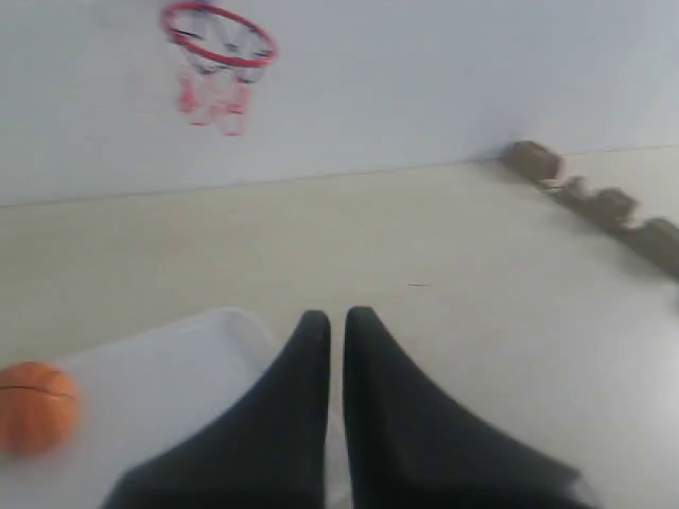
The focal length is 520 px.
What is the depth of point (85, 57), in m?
0.50
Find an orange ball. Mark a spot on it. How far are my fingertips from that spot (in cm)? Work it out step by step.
Where the fingertips would meet: at (344, 370), depth ≈ 12.0 cm
Orange ball: at (34, 407), depth ≈ 34.2 cm
Forward = object depth - fingertip depth = 34.2 - 12.0 = 22.2 cm
Right of the fingertips ≈ -19.8 cm
Down from the fingertips ≈ 8.3 cm
Distance = √(forward² + right² + down²) = √(22.2² + (-19.8)² + 8.3²) = 30.9 cm
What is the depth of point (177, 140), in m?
0.60
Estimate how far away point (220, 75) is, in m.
0.58
